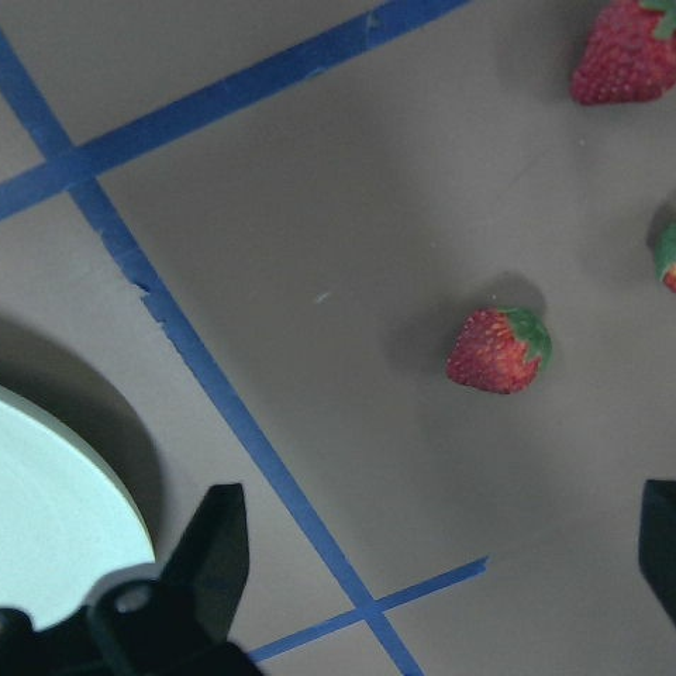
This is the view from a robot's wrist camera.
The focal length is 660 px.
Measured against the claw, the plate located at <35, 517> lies left.
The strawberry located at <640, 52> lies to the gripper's right.
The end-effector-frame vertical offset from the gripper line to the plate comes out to 4.7 cm down.
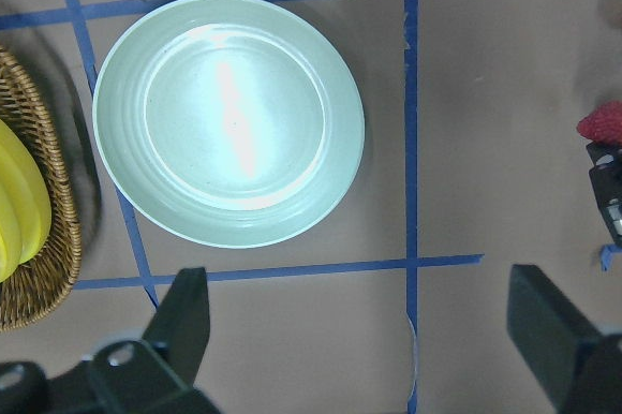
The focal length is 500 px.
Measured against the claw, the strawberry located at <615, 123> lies right.
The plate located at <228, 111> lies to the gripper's left.
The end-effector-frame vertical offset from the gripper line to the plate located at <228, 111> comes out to 2.6 cm up.
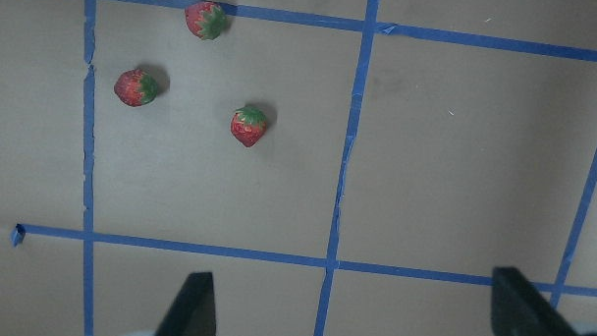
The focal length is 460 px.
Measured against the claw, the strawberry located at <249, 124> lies left.
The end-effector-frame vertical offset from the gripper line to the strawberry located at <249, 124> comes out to 2.7 cm up.
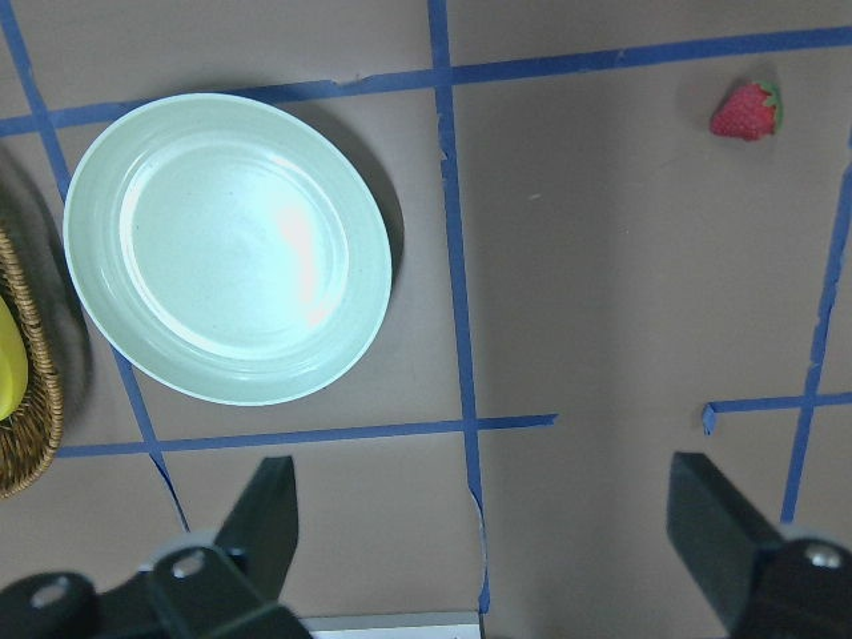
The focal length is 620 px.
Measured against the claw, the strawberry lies right.
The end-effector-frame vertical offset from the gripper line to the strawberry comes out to 10.9 cm up.
